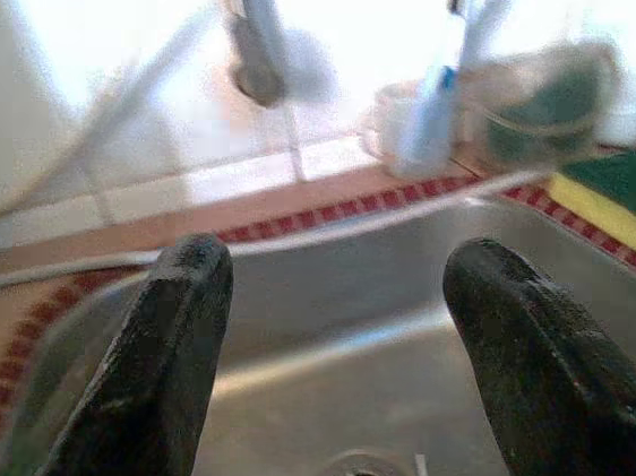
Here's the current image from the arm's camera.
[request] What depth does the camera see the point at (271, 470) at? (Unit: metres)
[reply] 0.376
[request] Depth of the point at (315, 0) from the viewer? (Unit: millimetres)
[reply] 383
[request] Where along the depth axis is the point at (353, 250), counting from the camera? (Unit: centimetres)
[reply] 40.1
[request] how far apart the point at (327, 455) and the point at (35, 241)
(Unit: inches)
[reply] 12.8
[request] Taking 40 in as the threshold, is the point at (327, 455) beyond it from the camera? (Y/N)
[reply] N
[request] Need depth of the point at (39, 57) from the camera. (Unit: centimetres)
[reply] 34.7
